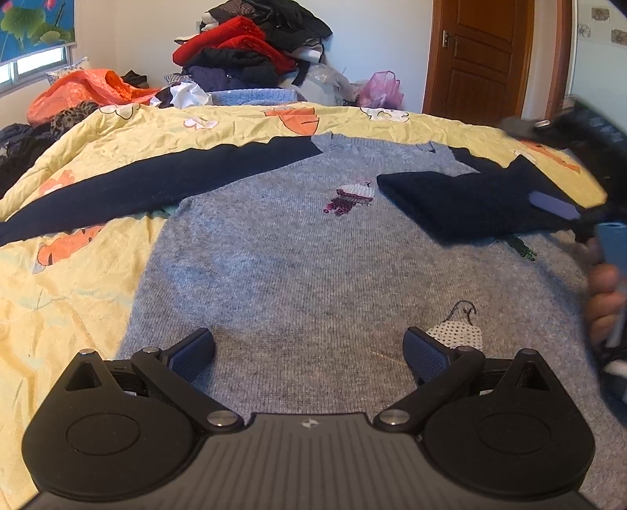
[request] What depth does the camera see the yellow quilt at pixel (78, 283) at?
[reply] 16.1 cm
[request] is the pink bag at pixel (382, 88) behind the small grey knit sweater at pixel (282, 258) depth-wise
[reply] yes
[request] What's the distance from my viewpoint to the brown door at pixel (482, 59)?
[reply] 163.9 cm
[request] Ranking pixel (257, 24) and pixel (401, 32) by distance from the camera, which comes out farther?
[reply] pixel (401, 32)
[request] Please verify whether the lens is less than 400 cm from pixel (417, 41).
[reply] yes
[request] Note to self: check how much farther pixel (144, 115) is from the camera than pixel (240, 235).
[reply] 26.5 cm
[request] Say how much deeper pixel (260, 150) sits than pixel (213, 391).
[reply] 19.3 cm
